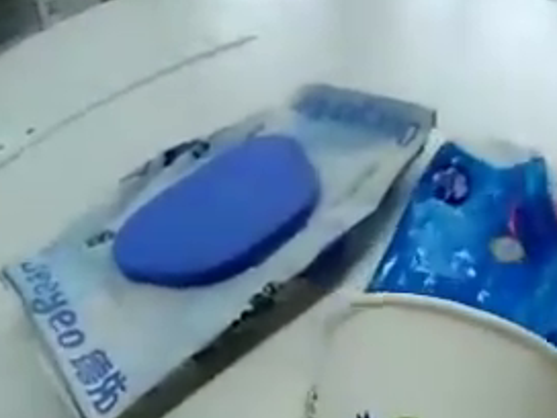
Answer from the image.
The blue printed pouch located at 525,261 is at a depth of 15.2 centimeters.
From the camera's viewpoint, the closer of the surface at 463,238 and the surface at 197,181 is the surface at 463,238.
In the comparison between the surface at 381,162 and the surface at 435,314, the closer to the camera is the surface at 435,314.
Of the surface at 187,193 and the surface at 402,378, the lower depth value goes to the surface at 402,378.
